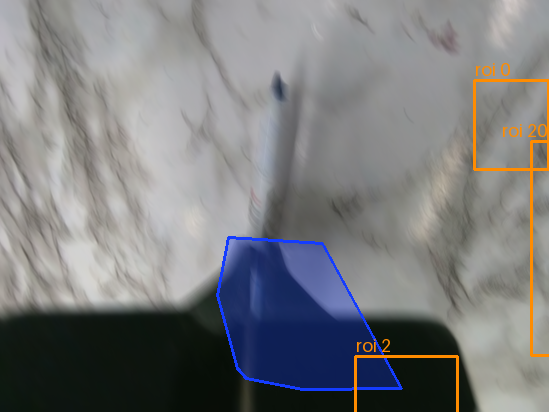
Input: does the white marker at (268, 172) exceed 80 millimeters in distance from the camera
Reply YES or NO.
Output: YES
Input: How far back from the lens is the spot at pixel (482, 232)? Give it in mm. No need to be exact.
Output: 132
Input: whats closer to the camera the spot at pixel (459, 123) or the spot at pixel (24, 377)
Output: spot at pixel (24, 377)
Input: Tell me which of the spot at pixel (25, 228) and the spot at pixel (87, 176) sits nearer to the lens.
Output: spot at pixel (87, 176)
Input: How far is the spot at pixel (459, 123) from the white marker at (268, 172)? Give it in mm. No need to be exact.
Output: 71
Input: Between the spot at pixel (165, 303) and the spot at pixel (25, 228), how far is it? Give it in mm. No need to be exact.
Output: 97
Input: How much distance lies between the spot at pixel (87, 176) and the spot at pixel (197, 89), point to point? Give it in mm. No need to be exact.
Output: 80
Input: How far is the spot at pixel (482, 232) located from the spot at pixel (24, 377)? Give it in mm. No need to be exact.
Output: 146
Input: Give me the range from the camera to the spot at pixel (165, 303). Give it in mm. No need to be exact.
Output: 194
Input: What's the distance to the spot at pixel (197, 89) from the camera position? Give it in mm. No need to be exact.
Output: 139
